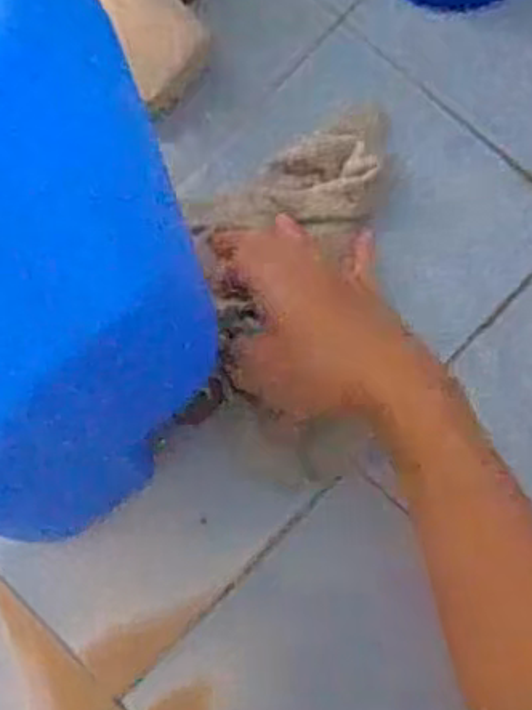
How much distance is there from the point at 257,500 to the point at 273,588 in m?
0.054

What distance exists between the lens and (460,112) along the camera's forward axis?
60.3 centimetres

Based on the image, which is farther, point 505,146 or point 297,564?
point 505,146

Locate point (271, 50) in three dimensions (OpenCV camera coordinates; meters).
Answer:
(0.002, -0.191, 0.627)

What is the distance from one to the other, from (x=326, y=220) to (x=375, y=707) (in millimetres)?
288

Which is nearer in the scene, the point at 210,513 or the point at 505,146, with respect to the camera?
the point at 210,513

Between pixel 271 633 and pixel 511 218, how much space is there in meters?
0.288

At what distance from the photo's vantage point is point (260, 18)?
63.0cm

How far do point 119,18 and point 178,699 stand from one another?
406mm

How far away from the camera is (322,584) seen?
530mm

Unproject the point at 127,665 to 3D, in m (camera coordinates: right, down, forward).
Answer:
(-0.083, 0.186, 0.523)

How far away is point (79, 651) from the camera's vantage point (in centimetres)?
52.3

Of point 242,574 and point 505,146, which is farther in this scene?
point 505,146

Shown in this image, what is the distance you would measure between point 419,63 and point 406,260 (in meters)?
0.126

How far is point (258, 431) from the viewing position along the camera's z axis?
1.760 ft

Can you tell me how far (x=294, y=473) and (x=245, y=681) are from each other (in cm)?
12.8

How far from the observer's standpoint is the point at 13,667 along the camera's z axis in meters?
0.519

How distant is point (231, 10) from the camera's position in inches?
24.81

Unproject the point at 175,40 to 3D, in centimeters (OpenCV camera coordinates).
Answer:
(-5.6, -18.4, 58.2)

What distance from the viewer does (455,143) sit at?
598mm

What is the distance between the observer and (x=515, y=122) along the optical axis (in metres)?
0.606
